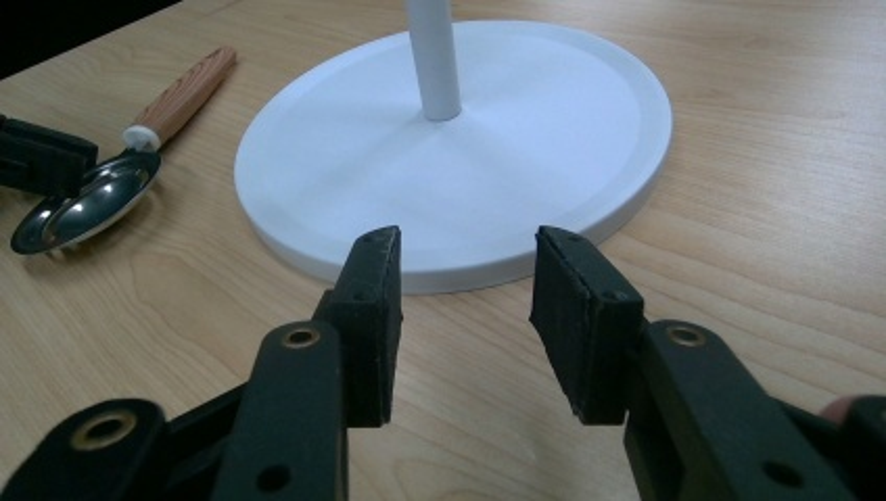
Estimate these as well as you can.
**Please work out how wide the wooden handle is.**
About 2.0cm.

